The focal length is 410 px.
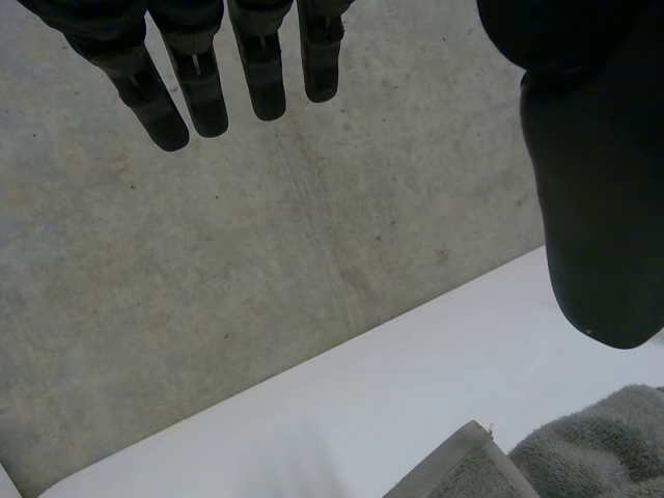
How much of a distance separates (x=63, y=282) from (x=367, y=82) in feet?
1.884

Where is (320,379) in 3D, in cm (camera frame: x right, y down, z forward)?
(-2.1, 20.2, 64.7)

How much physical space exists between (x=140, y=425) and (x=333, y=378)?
32.0cm

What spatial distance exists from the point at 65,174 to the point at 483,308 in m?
0.669

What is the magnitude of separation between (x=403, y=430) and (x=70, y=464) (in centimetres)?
52.3

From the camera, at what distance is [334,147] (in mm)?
690

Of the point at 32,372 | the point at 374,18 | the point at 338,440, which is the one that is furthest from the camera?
the point at 374,18

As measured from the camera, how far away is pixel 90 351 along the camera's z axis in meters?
0.614

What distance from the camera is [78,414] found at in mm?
618

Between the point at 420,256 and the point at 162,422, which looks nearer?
the point at 162,422

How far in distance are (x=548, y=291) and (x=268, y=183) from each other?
1.583ft

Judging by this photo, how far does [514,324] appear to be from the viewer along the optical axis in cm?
59.1

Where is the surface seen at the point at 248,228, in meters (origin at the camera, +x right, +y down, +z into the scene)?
(-0.137, -0.038, 0.662)

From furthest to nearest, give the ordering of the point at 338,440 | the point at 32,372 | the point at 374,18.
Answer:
the point at 374,18, the point at 32,372, the point at 338,440

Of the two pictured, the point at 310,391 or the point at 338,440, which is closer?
the point at 338,440

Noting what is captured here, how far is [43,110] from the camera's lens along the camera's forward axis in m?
0.562

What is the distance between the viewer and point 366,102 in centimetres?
69.8

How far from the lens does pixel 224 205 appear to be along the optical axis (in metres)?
0.647

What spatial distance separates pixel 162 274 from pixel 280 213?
0.686 feet

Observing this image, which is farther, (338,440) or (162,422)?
(162,422)

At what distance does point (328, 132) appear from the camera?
0.684 m

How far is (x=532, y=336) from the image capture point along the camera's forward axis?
0.546m

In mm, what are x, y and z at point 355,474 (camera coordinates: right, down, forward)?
(24, 244, 444)
